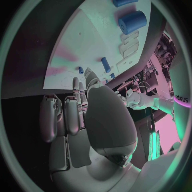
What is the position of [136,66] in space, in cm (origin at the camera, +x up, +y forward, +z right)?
(19.3, 33.5, 33.8)

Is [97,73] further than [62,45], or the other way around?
[97,73]

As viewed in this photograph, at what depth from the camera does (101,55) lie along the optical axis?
0.496 feet

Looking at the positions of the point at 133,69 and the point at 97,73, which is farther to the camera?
the point at 133,69

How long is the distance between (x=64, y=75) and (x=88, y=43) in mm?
114

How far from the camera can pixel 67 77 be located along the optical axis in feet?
0.58

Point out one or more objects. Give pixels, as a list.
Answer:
- large cylinder (132, 22)

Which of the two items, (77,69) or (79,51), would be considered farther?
(77,69)

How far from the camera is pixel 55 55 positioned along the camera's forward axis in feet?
0.29

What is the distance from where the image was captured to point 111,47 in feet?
0.44

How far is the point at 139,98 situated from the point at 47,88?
1.802 ft

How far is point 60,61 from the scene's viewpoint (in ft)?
0.35

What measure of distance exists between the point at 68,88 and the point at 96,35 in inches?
8.67

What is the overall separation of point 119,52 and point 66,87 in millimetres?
253

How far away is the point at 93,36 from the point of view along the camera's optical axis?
0.297 ft

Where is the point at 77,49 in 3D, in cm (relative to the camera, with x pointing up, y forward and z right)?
(8.6, 10.3, -3.9)

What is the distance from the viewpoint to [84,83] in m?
0.26

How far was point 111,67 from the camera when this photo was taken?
0.23 metres
